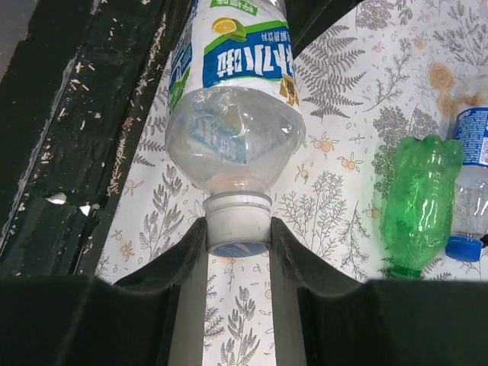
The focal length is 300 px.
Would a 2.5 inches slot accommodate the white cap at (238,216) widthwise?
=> Yes.
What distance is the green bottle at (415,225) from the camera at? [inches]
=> 11.4 inches.
